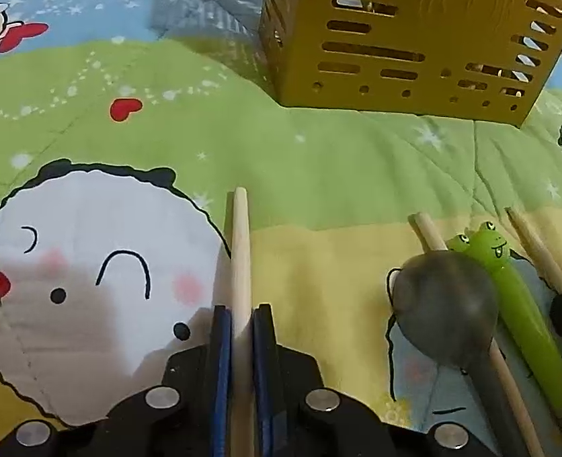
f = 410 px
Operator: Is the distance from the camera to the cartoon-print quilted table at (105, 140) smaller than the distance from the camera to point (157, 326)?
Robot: no
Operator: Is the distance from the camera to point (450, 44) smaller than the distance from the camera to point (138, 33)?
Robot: yes
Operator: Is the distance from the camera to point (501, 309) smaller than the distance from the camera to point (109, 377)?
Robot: no
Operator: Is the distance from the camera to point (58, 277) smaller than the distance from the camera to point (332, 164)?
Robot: yes
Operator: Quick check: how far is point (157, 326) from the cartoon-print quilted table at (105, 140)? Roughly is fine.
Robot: 80 mm
